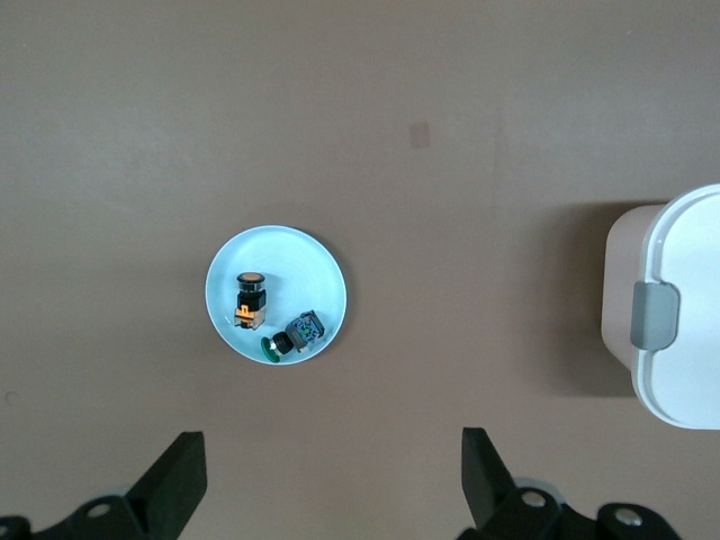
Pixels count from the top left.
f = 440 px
From this vantage point, how far off is the orange switch? Answer: Around 54.7 centimeters.
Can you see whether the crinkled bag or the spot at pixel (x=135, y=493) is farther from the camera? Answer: Can't see any crinkled bag.
How much is the distance from the blue plate at (x=321, y=270) to the spot at pixel (x=30, y=439)? Answer: Around 51.3 centimeters.
Could you estimate how far the spot at pixel (x=402, y=98) is from the camera? Answer: Around 52.7 centimeters.
